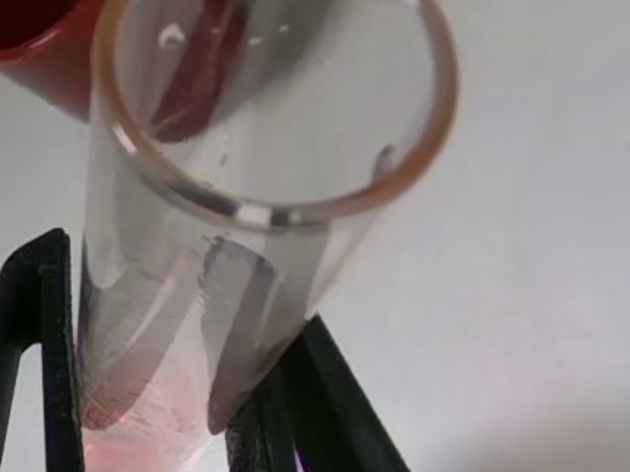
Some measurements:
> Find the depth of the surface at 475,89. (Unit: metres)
0.322
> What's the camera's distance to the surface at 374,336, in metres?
0.310
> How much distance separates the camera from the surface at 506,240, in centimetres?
30.4
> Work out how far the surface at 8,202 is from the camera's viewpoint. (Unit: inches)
15.2
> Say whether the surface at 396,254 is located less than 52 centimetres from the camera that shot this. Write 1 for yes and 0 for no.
1
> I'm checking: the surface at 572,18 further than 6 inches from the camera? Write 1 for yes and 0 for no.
1
